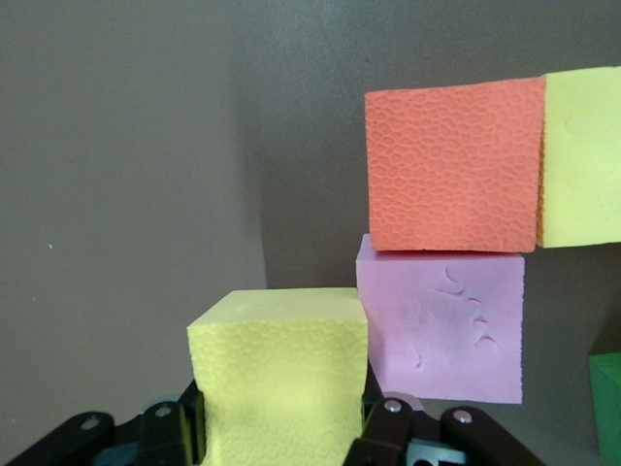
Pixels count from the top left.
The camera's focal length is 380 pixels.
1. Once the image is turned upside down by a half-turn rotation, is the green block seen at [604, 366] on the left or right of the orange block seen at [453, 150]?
left
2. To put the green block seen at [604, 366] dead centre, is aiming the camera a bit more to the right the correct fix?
yes
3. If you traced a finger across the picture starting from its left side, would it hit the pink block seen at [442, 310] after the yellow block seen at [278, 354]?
yes
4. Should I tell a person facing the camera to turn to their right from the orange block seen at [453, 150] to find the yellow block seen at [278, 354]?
yes
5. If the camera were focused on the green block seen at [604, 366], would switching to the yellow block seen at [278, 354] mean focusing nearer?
yes
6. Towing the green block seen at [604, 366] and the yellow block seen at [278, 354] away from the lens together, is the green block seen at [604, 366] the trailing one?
no
